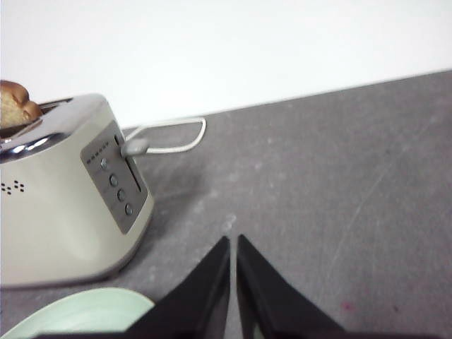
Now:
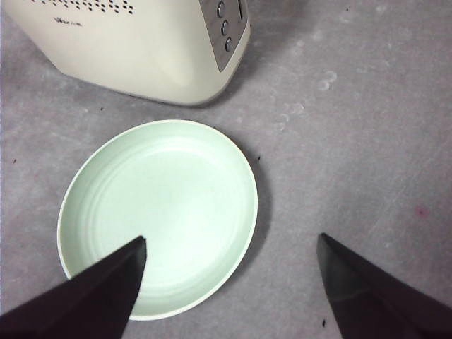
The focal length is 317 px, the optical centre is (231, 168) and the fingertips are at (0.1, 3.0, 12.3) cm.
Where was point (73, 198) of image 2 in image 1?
out of view
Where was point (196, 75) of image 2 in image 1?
[100, 243]
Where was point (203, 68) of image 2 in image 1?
[104, 234]
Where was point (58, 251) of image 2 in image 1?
out of view
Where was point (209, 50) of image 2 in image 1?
[107, 214]
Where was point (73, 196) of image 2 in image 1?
out of view
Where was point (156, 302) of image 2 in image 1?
out of view
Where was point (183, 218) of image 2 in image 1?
out of view
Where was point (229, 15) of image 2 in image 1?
[124, 185]
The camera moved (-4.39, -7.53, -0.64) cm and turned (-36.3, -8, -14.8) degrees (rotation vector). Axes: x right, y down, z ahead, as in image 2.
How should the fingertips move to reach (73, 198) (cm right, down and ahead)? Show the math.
In image 1: out of view, so can't triangulate
Depth ≈ 32.9 cm
Right of the camera ≈ -16.2 cm
Down from the camera ≈ 3.1 cm
From the fingertips = (right, down, depth) − fingertips = (-16.2, 3.1, 32.9) − (0.1, 3.0, 12.3) = (-16.3, 0.1, 20.6) cm
If I closed now, would that point be between the fingertips? no
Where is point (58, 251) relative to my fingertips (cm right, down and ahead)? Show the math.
In image 1: out of view, so can't triangulate
Depth ≈ 30.1 cm
Right of the camera ≈ -16.2 cm
Down from the camera ≈ 7.8 cm
From the fingertips = (right, down, depth) − fingertips = (-16.2, 7.8, 30.1) − (0.1, 3.0, 12.3) = (-16.3, 4.8, 17.8) cm
If I closed now, would that point be between the fingertips? no
